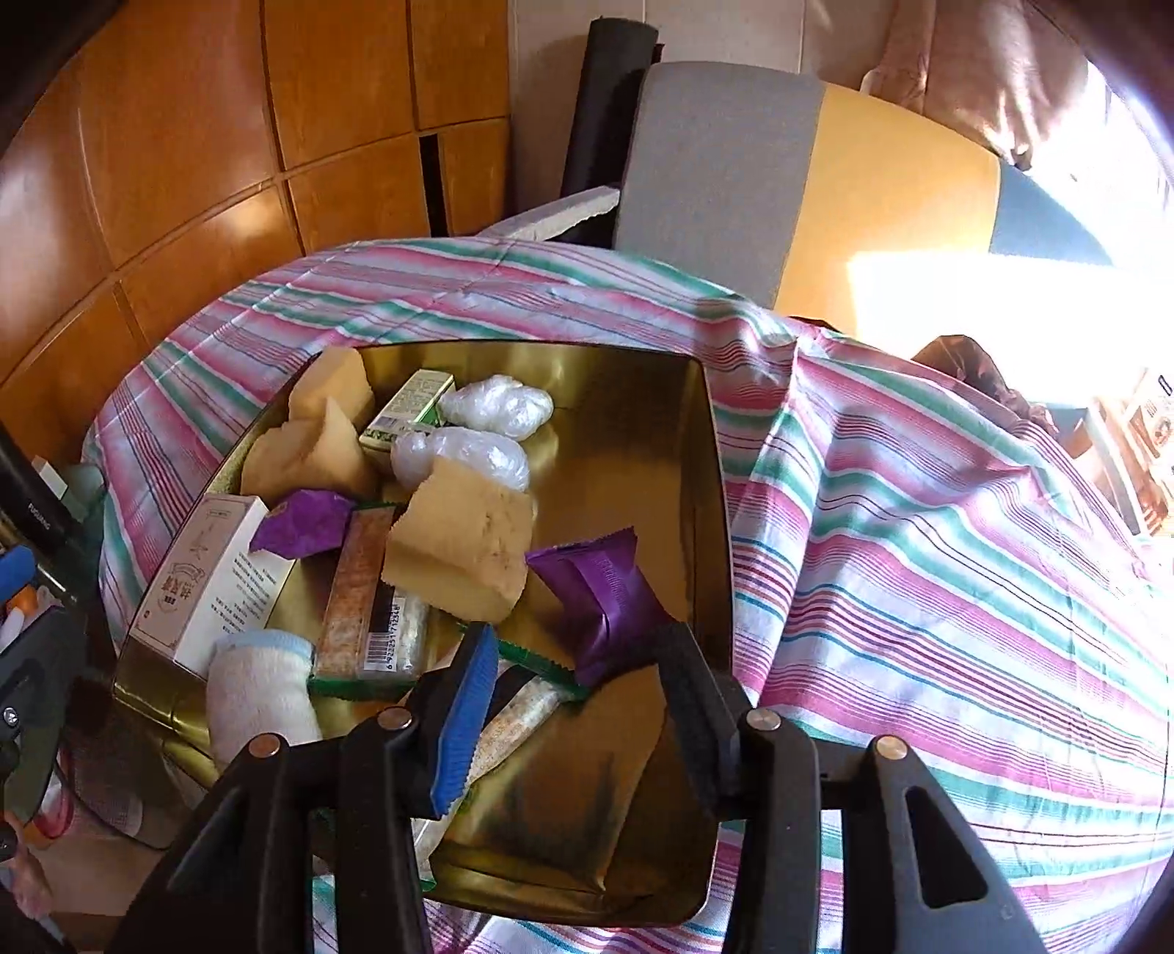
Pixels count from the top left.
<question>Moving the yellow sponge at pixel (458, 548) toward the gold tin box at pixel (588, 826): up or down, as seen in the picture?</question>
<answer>down</answer>
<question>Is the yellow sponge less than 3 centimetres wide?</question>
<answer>No</answer>
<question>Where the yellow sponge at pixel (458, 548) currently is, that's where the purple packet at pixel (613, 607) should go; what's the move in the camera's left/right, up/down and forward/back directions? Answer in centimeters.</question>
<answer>6.2 to the left, then 2.3 up, then 0.1 forward</answer>
